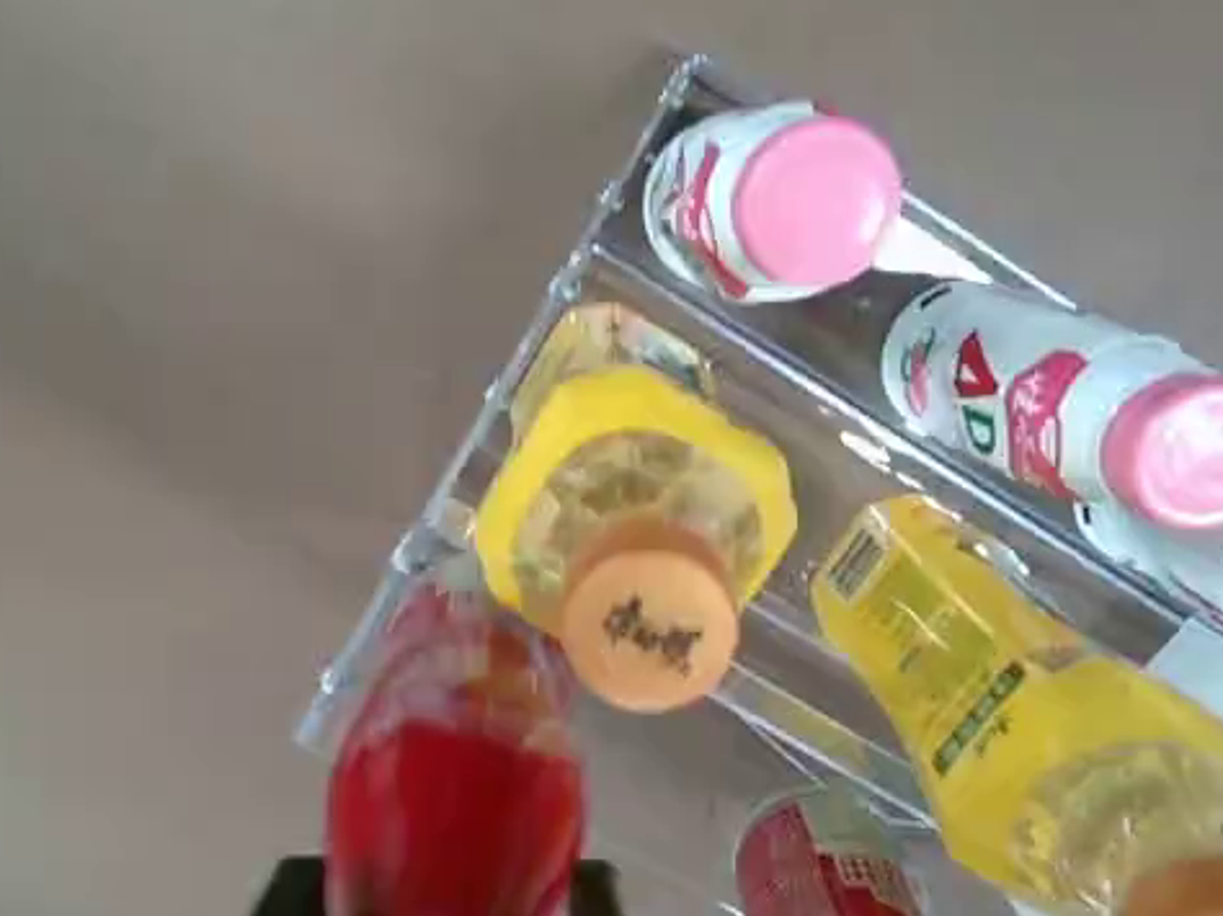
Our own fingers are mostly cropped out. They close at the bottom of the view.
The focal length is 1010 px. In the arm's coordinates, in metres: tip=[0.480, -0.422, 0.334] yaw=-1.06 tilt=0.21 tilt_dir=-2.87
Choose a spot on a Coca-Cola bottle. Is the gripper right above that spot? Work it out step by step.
Coca-Cola bottle: pixel (450, 842)
Going straight down, the gripper lands at: (449, 909)
Gap right in the image ≈ 0.001 m
Gap up in the image ≈ 0.017 m
Image right, in the arm's axes = (cos(yaw), sin(yaw)) = (cos(-1.06), sin(-1.06)) = (0.489, -0.872)
Image up, in the arm's axes = (-sin(yaw), cos(yaw)) = (0.872, 0.489)
Move = gap right * image right + gap up * image up = 0.001 * (0.489, -0.872) + 0.017 * (0.872, 0.489) = (0.015, 0.007) m
New position = tip + move = (0.480, -0.422) + (0.015, 0.007) = (0.495, -0.415) m
Distance to move = sqrt(0.015^2 + 0.007^2) = 0.017 m
Lined up (within 0.02 m)? 0.017 < 0.02, so yes
